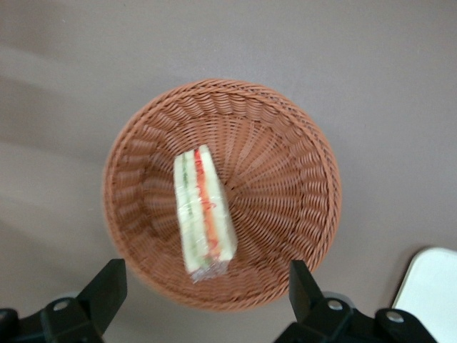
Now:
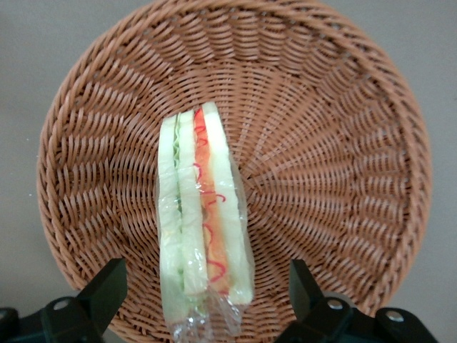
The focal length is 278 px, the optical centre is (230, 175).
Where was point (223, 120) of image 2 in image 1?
[213, 154]
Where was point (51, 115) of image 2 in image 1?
[108, 161]
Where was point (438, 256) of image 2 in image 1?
[366, 229]
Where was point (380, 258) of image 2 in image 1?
[317, 233]
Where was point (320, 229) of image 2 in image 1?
[282, 218]
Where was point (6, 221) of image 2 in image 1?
[77, 227]
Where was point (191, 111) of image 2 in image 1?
[192, 151]
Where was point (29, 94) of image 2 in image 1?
[87, 144]
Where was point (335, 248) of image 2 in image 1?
[294, 229]
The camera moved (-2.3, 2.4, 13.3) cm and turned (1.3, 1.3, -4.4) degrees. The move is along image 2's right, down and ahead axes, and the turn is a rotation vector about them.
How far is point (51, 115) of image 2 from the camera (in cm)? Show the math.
In image 1: (108, 161)
Lens distortion: small
Corrected for the turn = (108, 161) rotated by (-1.3, -1.3, 4.4) degrees = (102, 158)
Parallax in x = 102 - 51 = 51 px
Pixels from centre = 102 - 230 = -128 px
Depth = (focal length * move right - pixels from centre * move ahead) / parallax = (278 * (-2.3) - (-128) * 13.3) / 51 = (-639.4 - (-1702.4)) / 51 = 1063 / 51 = 20.8 cm
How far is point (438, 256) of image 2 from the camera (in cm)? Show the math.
In image 1: (366, 229)
Lens distortion: small
Corrected for the turn = (366, 229) rotated by (-1.3, -1.3, 4.4) degrees = (354, 245)
Parallax in x = 354 - 438 = -84 px
Pixels from centre = 354 - 230 = 124 px
Depth = (focal length * move right - pixels from centre * move ahead) / parallax = (278 * (-2.3) - 124 * 13.3) / (-84) = (-639.4 - 1649.2) / (-84) = -2288.6 / (-84) = 27.2 cm
